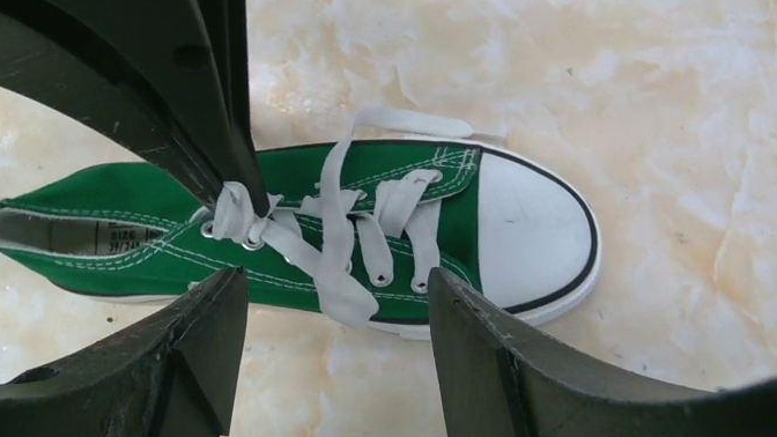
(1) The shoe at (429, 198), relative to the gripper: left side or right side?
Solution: Right.
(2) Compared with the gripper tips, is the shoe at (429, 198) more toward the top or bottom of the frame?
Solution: Top.
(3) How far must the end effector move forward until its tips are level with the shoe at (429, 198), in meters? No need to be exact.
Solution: Approx. 0.06 m.
